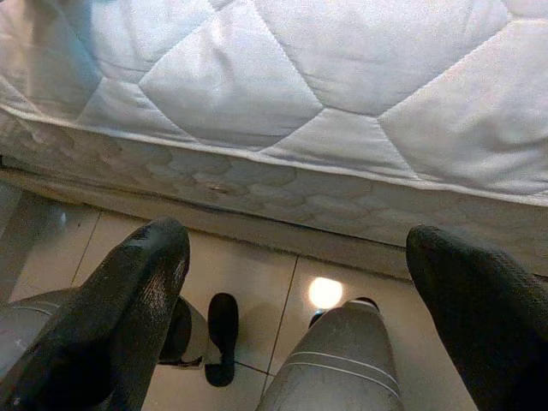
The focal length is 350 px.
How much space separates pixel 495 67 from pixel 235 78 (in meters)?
0.157

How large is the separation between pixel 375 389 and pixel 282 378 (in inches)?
2.13

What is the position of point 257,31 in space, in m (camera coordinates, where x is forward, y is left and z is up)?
(0.228, 0.011, 0.114)

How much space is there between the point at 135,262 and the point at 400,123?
19.6 centimetres

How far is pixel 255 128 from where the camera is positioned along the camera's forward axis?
264mm

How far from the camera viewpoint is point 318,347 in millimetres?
237

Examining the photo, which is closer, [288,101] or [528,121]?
[528,121]

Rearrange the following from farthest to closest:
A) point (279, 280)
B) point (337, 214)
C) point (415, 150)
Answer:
point (279, 280) → point (337, 214) → point (415, 150)

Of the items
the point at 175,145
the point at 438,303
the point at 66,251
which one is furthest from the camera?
the point at 66,251

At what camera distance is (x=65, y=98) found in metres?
0.320

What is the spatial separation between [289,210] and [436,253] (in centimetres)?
35.7

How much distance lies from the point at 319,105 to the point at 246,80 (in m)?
0.054

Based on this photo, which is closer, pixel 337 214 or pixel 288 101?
pixel 288 101

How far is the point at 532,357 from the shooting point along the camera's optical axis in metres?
0.060

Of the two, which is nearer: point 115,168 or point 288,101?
point 288,101

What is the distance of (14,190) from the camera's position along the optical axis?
868 millimetres

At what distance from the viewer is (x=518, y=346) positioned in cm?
6.2

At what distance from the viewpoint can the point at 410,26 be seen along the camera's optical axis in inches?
7.74

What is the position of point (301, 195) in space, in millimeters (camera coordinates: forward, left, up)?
(365, -29, 9)

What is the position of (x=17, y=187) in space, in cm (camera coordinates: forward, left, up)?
(86.3, 63.7, 4.5)

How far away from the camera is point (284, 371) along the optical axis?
0.221m

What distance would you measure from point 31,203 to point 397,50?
1.003m

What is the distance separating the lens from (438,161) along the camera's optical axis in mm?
231
